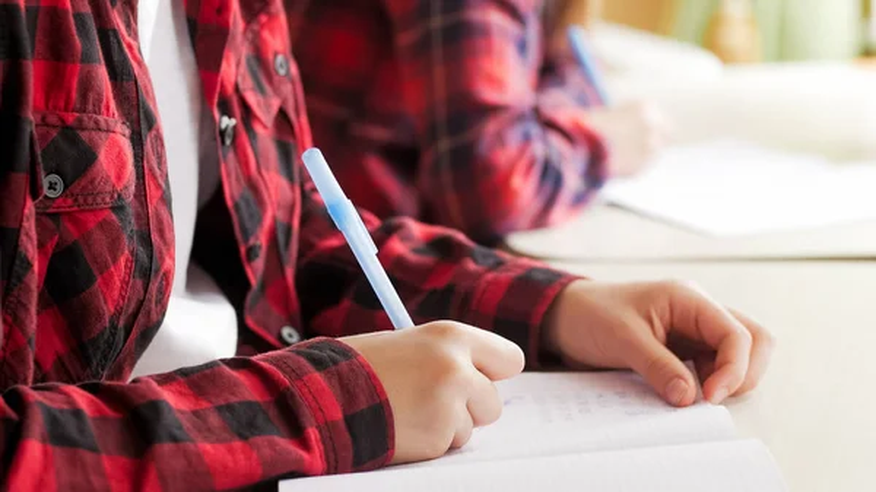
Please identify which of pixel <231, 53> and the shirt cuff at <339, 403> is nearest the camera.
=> The shirt cuff at <339, 403>
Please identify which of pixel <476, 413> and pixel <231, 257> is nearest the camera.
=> Pixel <476, 413>
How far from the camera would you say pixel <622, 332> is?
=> 103.8 cm
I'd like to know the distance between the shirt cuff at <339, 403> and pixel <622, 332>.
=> 23.0 cm
